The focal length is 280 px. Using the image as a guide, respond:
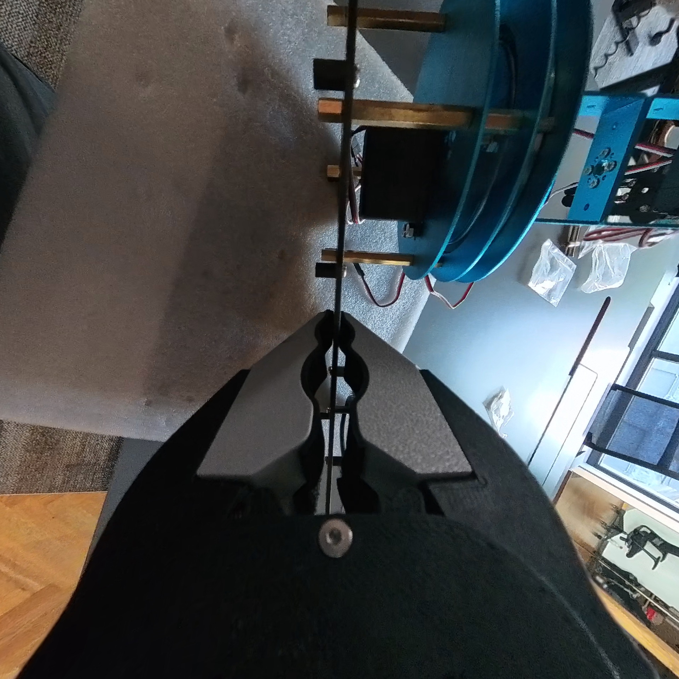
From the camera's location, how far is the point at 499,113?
0.315 ft

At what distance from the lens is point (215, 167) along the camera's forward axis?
0.168 metres

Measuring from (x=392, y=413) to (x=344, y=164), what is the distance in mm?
85

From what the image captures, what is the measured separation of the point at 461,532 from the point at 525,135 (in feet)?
0.395

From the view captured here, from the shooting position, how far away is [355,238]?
22.1 cm

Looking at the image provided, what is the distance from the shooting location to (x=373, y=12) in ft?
0.350

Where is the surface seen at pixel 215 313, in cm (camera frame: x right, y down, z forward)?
(-8.7, -1.8, 20.0)

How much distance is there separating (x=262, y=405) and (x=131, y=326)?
0.487ft

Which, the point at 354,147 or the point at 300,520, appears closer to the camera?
the point at 300,520

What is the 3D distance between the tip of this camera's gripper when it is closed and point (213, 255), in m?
0.100

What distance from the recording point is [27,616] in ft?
3.812

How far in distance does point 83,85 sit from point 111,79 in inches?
0.50

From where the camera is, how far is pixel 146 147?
150mm

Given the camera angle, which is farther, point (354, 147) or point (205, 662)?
point (354, 147)

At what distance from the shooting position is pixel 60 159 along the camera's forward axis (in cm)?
13.9

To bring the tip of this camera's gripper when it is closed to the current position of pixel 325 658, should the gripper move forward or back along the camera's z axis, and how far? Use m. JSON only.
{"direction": "back", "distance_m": 0.115}

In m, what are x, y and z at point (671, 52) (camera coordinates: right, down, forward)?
(2.411, -2.082, 2.069)

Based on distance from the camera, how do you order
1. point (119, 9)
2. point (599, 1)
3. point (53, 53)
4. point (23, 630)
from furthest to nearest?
1. point (23, 630)
2. point (53, 53)
3. point (599, 1)
4. point (119, 9)

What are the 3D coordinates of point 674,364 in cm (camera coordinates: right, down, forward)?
(294.0, 22.2, 250.0)

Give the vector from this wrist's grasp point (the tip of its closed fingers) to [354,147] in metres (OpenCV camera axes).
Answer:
(0.011, -0.113, 0.035)

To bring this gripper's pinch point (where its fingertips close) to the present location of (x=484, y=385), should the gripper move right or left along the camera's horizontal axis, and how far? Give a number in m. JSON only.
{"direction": "right", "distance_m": 0.194}

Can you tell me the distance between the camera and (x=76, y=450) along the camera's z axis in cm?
108.3

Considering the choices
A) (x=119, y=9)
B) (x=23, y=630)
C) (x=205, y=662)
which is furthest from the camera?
(x=23, y=630)

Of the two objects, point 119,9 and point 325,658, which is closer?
point 325,658

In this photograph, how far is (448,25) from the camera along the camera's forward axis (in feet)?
0.370

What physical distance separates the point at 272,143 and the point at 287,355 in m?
0.163

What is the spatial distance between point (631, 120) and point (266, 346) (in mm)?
249
